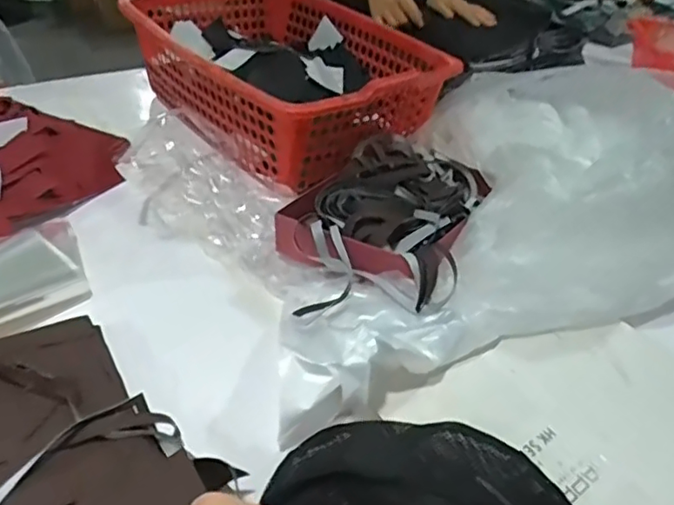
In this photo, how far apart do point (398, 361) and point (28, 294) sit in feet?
1.388

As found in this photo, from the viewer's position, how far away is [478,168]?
928mm

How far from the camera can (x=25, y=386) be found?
0.580 meters

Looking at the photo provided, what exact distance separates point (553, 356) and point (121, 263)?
1.778 feet

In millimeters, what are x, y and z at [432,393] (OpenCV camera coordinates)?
(101, 149, 654)

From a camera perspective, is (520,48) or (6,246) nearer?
(6,246)

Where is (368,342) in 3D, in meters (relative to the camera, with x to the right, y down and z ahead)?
(0.030, 0.085, 0.585)

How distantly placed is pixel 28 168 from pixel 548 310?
0.714 m

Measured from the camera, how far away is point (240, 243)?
2.723 ft

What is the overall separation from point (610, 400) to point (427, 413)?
21.5 centimetres

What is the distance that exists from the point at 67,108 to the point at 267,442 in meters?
0.875

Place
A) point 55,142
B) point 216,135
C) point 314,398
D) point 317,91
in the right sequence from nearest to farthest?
1. point 314,398
2. point 55,142
3. point 216,135
4. point 317,91

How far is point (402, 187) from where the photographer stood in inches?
35.33

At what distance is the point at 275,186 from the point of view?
941 millimetres

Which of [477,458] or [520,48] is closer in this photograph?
[477,458]

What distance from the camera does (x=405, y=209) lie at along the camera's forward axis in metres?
0.804

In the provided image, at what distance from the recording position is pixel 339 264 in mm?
754

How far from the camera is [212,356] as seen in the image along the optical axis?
2.263 feet

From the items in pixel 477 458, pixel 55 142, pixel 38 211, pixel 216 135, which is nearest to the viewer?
pixel 477 458

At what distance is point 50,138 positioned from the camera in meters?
0.889

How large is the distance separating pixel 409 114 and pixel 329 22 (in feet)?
1.004

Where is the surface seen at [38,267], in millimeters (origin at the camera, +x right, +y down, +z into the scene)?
(-342, 17, 695)
